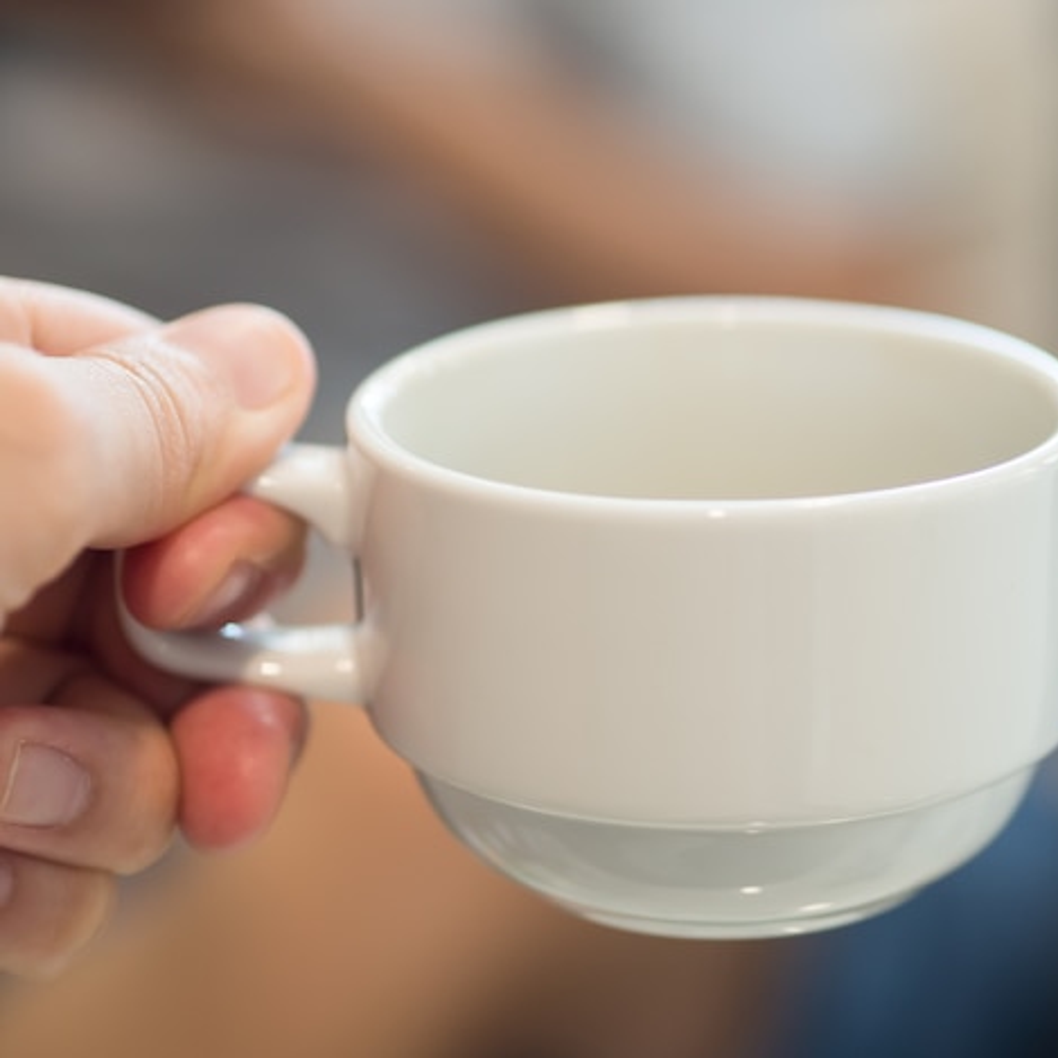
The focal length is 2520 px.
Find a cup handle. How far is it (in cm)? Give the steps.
Pixel: (262, 637)
Endpoints: (240, 682), (344, 450)
Apparent size = √((344 − 240)² + (682 − 450)²) = 254 px
Physical size ≈ 2.8 cm
Depth = focal length × physical size / apparent size = 2520 × 2.8 / 254 = 27.8 cm
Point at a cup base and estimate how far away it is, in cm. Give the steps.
Pixel: (727, 860)
Endpoints: (465, 842), (1007, 820)
Apparent size = √((1007 − 465)² + (842 − 820)²) = 542 px
Physical size ≈ 5.6 cm
Depth = focal length × physical size / apparent size = 2520 × 5.6 / 542 = 26.0 cm
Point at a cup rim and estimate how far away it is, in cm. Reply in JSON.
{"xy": [732, 314], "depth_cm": 29.9}
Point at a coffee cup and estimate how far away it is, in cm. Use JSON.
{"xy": [702, 596], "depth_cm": 24.1}
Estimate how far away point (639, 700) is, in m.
0.245
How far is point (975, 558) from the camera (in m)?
0.248
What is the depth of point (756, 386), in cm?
30.4
